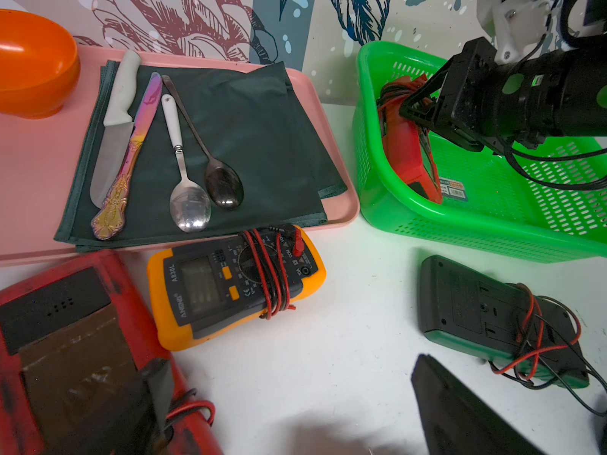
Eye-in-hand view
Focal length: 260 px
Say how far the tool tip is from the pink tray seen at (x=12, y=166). 31.5 centimetres
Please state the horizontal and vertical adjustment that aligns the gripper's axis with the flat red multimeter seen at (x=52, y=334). left: 15.1 centimetres; down: 4.3 centimetres
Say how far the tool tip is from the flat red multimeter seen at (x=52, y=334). 16.6 centimetres
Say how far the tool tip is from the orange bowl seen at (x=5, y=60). 39.0 centimetres
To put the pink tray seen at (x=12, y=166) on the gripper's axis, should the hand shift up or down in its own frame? up
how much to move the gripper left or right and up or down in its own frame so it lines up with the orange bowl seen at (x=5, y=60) left: 29.1 centimetres; up: 10.9 centimetres
